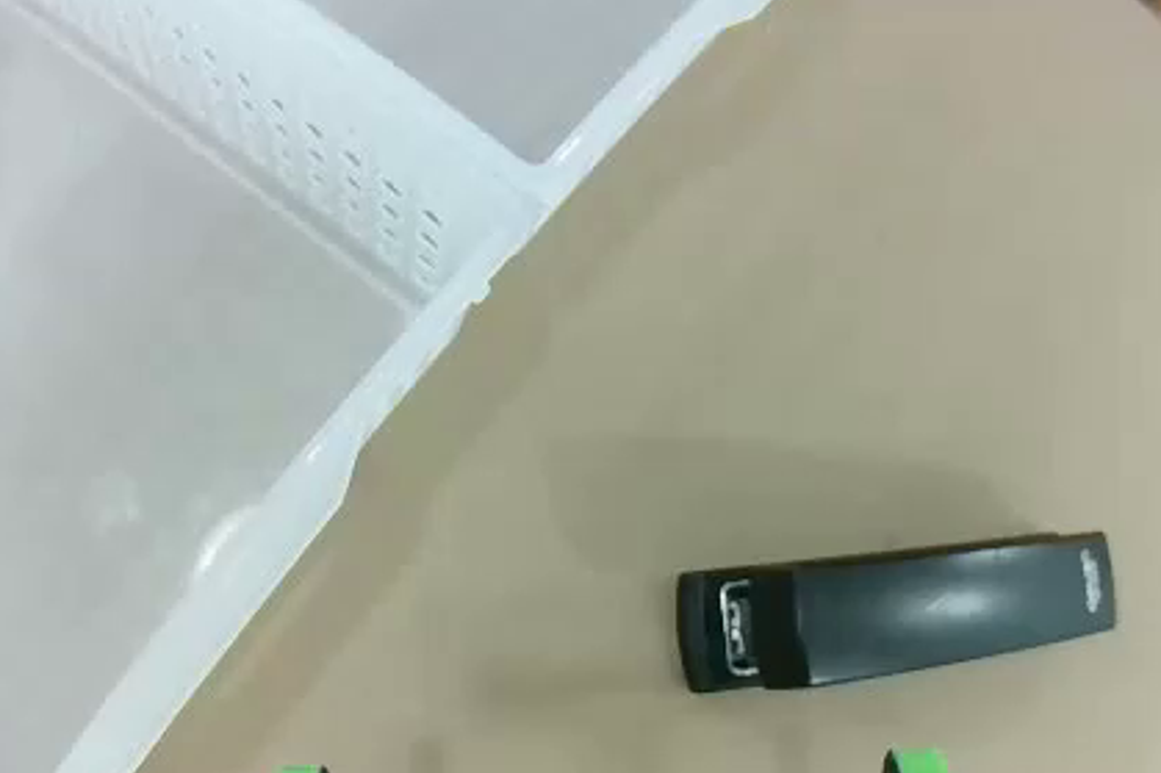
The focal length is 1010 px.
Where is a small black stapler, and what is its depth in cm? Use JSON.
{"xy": [899, 610], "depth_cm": 22.1}
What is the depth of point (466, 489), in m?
0.26
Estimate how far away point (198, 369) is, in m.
0.25
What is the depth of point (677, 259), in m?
0.28
